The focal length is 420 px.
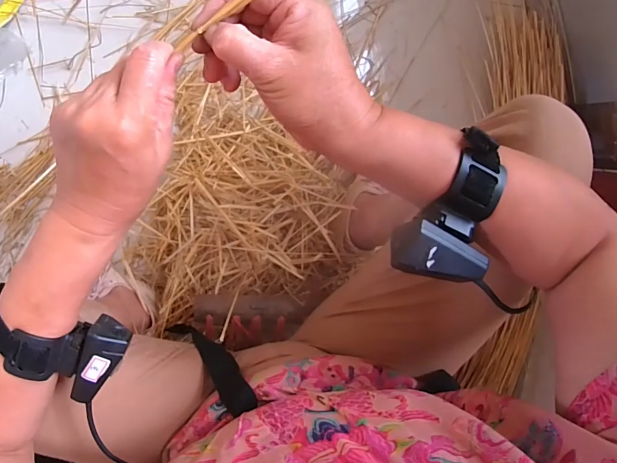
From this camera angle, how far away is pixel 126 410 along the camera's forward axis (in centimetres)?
37.1

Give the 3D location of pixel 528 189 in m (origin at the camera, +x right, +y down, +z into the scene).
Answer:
(0.150, -0.022, 0.253)

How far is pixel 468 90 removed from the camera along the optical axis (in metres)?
0.75

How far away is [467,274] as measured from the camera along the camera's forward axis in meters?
0.27

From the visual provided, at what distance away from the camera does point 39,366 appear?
0.23 m

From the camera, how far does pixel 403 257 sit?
0.857 ft

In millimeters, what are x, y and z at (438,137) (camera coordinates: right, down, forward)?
(83, -54, 248)

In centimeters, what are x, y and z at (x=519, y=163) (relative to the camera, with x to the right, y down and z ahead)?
(14.6, -3.9, 25.6)

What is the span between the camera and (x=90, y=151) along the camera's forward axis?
0.661ft

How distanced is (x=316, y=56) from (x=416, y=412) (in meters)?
0.23

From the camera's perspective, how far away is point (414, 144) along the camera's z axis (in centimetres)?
24.5

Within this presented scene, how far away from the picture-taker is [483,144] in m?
0.24

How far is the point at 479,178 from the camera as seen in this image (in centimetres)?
24.8

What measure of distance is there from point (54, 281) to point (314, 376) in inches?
10.17
